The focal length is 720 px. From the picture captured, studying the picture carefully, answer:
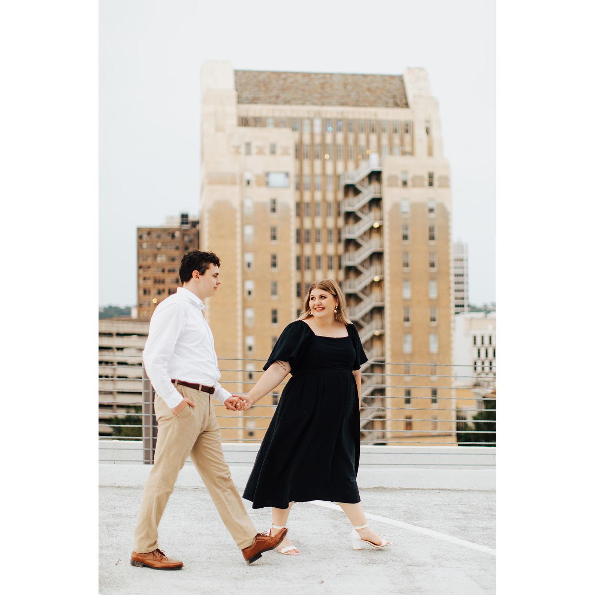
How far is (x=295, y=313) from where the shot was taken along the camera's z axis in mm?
74937

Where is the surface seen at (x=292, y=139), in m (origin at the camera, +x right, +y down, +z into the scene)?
(-0.49, -16.55, 75.88)

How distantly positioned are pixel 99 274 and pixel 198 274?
609 millimetres

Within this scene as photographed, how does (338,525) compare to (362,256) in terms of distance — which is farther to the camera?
(362,256)

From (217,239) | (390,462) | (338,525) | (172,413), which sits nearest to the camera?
(172,413)

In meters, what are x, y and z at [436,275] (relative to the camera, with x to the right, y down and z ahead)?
(14.85, -2.38, 77.07)

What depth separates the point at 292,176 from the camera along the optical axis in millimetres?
76006

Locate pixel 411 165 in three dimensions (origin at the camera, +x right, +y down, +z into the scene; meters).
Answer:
(12.08, -13.99, 76.76)

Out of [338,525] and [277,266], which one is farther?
[277,266]

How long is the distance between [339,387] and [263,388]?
16.8 inches

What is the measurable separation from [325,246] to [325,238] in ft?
2.81

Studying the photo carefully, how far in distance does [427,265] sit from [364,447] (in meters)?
71.9

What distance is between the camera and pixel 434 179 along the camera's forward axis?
77076 mm

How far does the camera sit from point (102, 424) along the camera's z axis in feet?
16.8

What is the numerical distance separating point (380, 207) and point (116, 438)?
72471mm

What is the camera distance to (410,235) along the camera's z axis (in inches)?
3000

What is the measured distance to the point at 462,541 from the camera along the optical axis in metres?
4.25

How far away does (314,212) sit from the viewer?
78.6 metres

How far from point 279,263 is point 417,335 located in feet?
53.7

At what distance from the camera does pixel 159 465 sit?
3.50m

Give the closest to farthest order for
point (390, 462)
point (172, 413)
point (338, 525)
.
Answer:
1. point (172, 413)
2. point (338, 525)
3. point (390, 462)

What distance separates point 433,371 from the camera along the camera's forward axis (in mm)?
77816

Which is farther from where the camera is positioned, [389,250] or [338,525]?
[389,250]
